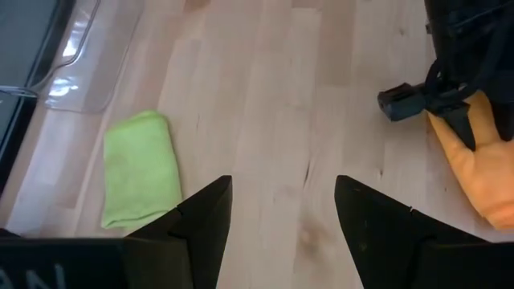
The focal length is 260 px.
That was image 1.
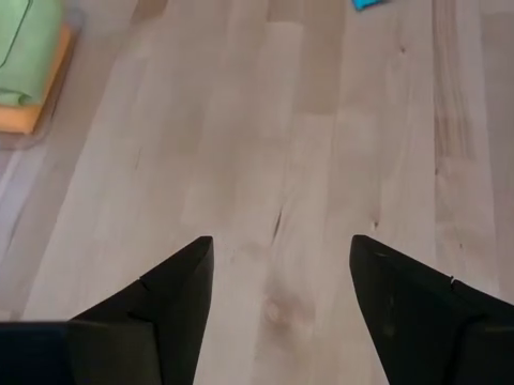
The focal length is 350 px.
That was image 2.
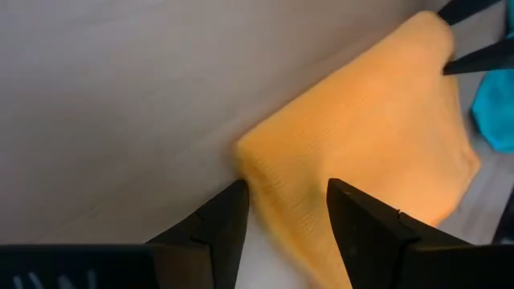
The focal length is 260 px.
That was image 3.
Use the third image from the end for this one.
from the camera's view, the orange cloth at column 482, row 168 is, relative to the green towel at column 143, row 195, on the right.
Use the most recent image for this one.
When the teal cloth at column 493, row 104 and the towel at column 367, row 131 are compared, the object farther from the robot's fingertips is the teal cloth.
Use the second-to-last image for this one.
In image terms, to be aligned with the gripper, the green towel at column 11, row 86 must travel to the right.
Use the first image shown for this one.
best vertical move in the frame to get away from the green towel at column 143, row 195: up
